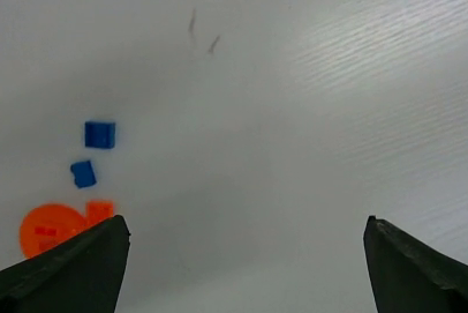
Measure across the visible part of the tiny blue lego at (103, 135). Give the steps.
Actual size ≈ 1.7 cm
Endpoints: (85, 135), (114, 135)
Apparent size = 114 - 85 = 29 px
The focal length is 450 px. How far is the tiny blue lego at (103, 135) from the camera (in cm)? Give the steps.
Distance from the camera = focal length * actual size / apparent size = 450 * 1.7 / 29 = 26.4 cm
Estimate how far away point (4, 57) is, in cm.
26.5
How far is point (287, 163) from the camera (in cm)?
28.5
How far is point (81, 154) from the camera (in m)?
0.279
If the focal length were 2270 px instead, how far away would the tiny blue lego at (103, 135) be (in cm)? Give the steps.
Distance from the camera = focal length * actual size / apparent size = 2270 * 1.7 / 29 = 133.1 cm
